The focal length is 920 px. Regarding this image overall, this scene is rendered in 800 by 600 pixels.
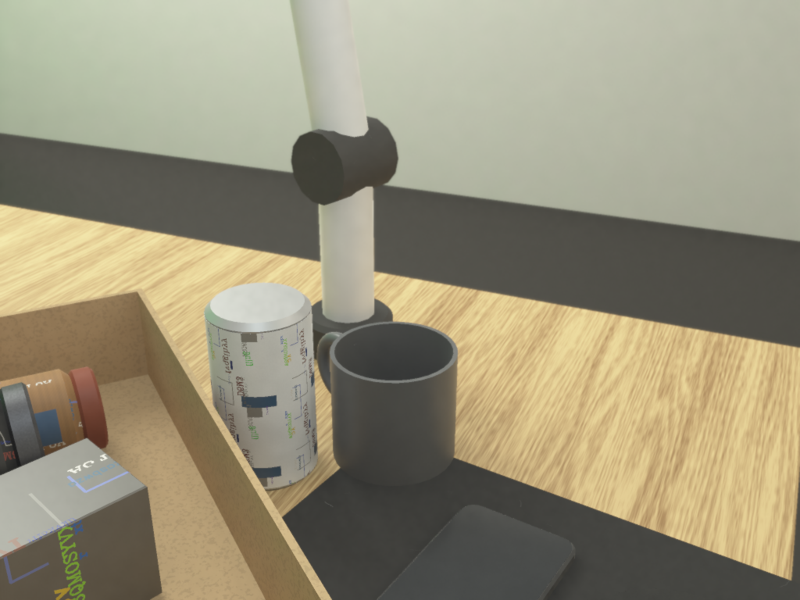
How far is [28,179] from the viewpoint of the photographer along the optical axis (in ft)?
10.51

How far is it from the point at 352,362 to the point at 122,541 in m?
0.21

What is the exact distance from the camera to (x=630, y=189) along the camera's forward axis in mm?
2834

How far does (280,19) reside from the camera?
3062 mm

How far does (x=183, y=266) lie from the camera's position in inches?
36.59

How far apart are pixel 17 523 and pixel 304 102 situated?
281.6cm

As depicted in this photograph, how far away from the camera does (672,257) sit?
258.7 cm

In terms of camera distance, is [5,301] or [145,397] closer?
[145,397]

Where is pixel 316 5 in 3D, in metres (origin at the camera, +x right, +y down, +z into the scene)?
(-0.059, -0.206, 0.647)

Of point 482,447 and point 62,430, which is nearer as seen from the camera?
point 62,430

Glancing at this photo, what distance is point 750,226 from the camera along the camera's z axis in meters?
2.74

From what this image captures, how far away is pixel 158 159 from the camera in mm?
3417

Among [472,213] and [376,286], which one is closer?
[376,286]

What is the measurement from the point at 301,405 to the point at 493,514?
0.14 meters

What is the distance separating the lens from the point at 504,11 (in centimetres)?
276.7

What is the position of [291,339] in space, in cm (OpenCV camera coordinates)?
(-6.6, 2.4, 55.6)

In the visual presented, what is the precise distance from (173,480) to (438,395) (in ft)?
0.60
